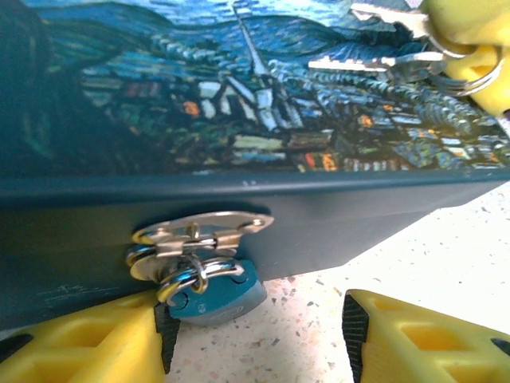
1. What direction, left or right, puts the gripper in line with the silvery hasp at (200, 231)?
left
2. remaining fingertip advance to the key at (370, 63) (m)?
0.012 metres
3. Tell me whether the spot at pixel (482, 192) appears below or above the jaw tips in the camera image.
above
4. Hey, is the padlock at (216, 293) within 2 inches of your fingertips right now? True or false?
true
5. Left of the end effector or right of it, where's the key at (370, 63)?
right
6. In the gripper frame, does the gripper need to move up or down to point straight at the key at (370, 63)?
up
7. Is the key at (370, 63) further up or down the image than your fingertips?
up
